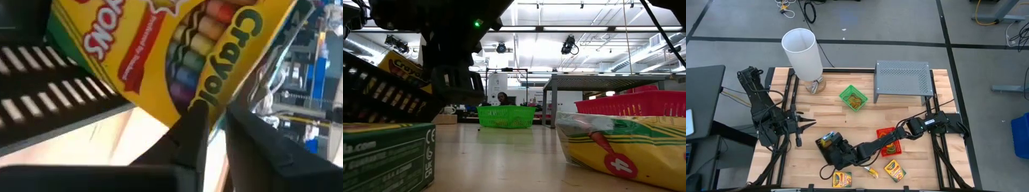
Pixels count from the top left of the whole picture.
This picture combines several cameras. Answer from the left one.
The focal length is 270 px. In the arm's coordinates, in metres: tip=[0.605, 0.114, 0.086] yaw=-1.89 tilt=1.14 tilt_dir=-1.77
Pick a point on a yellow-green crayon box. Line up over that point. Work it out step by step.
Yellow-green crayon box: pixel (171, 29)
Where the gripper would land: (162, 100)
Gap right in the picture ~ 0.004 m
Gap up in the picture ~ 0.031 m
Picture right, in the arm's axes = (cos(yaw), sin(yaw)) = (cos(-1.89), sin(-1.89)) = (-0.314, -0.949)
Picture up, in the arm's axes = (-sin(yaw), cos(yaw)) = (0.949, -0.314)
Move = gap right * picture right + gap up * picture up = 0.004 * (-0.314, -0.949) + 0.031 * (0.949, -0.314) = (0.028, -0.014) m
New position = tip + move = (0.605, 0.114) + (0.028, -0.014) = (0.633, 0.100) m
Length of the move = sqrt(0.028**2 + (-0.014)**2) = 0.031 m
Lined up before moving (within 0.02 m)? 0.031 >= 0.02, so no
